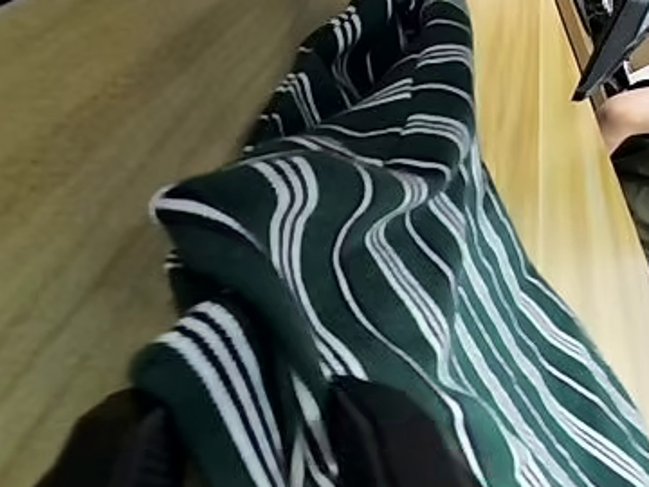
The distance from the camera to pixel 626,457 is 26 cm.
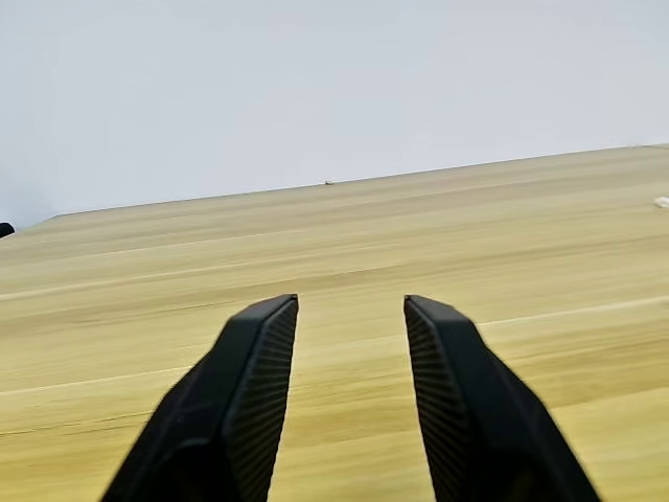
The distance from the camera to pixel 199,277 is 36 cm.
